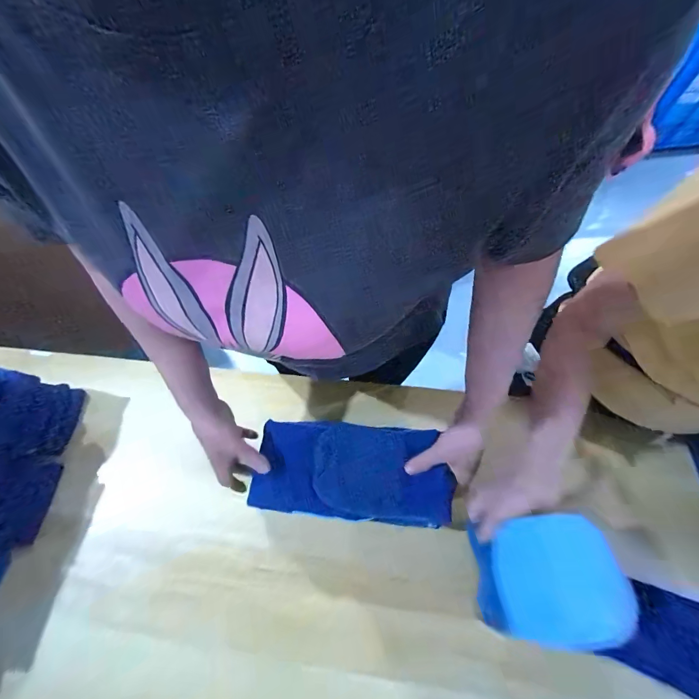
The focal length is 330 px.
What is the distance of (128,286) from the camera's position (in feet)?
0.71

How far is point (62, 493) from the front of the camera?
0.60m

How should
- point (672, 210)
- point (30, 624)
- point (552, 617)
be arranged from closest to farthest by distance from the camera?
point (672, 210) → point (552, 617) → point (30, 624)

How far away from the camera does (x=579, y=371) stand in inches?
16.49

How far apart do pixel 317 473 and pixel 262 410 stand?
0.19m

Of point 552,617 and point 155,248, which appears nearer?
point 155,248

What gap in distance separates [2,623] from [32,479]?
21.5cm

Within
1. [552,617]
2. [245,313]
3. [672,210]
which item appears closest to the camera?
[245,313]

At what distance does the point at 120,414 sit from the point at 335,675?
60.8 centimetres

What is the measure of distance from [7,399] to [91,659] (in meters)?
0.43

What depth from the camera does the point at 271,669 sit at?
1.663ft

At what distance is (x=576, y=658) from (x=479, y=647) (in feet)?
0.44

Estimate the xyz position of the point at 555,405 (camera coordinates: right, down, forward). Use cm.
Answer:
(26.0, 7.0, 41.1)

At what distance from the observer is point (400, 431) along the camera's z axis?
50.1 cm

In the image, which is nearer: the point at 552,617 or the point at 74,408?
the point at 552,617

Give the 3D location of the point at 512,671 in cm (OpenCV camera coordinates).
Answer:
(25.3, 49.9, 50.4)

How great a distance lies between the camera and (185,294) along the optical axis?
0.22m

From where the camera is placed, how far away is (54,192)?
178 mm

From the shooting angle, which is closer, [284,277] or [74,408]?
[284,277]

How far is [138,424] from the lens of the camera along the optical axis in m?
0.67

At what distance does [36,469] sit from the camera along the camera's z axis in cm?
58.1

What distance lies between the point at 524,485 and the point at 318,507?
0.27m

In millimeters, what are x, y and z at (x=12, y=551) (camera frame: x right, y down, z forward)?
(-561, 336, 542)
